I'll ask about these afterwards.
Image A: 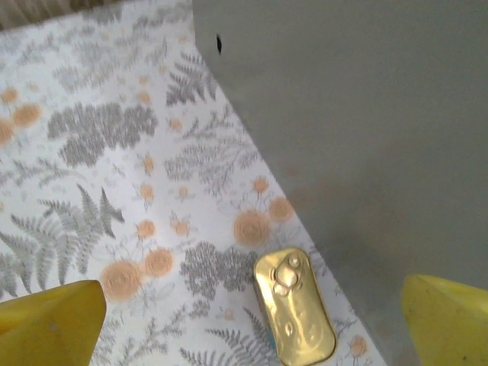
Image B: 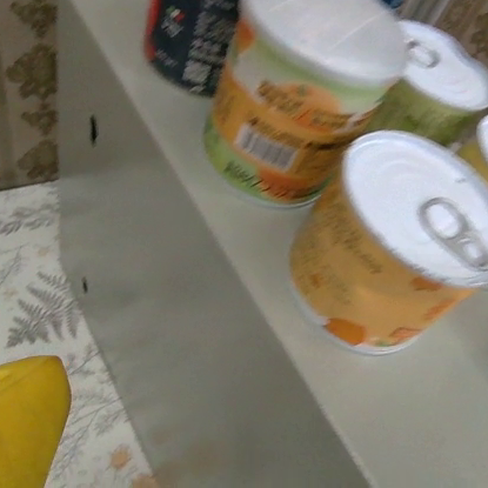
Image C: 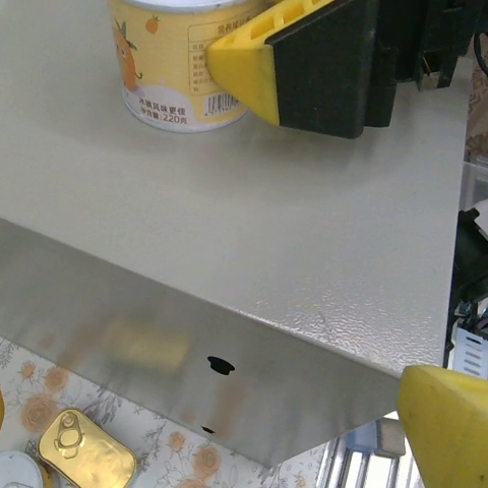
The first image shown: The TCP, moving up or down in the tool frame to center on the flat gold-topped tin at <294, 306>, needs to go 14.1 cm down.
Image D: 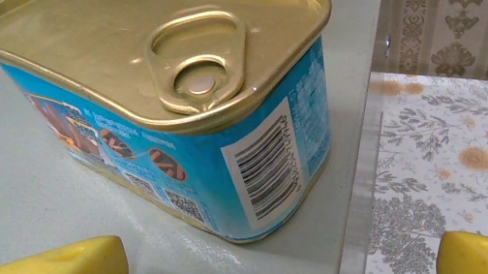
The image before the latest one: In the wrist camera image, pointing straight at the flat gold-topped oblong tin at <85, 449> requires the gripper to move down.
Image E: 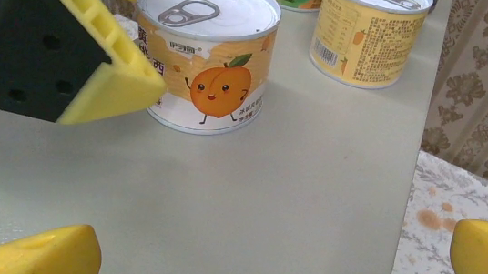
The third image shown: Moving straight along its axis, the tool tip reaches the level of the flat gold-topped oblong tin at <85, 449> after 19.2 cm.
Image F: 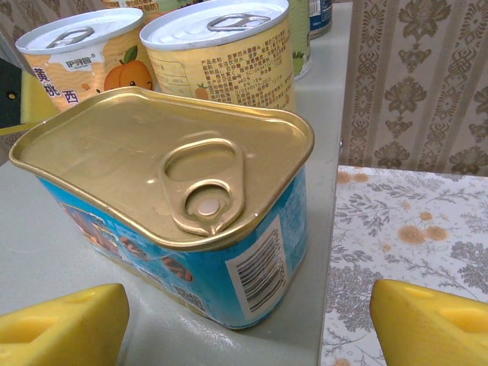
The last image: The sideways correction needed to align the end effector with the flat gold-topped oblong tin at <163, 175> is 2.2 cm left.
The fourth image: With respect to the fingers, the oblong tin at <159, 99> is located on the left.
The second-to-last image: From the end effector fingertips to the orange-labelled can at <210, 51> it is 9.6 cm.
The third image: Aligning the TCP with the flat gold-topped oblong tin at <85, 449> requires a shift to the left.
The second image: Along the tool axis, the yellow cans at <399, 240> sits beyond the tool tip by 6.8 cm.
